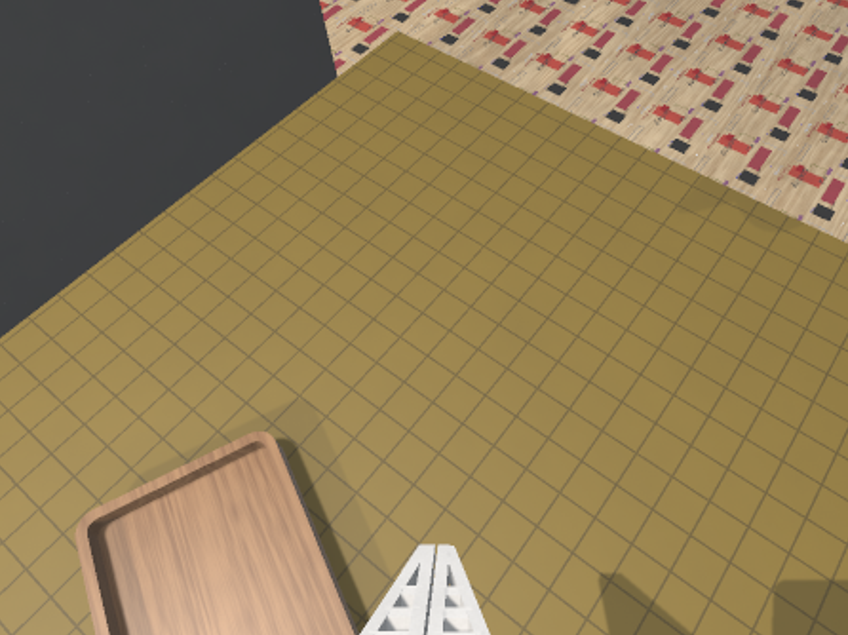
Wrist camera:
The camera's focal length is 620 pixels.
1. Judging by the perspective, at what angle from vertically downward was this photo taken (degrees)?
approximately 32 deg
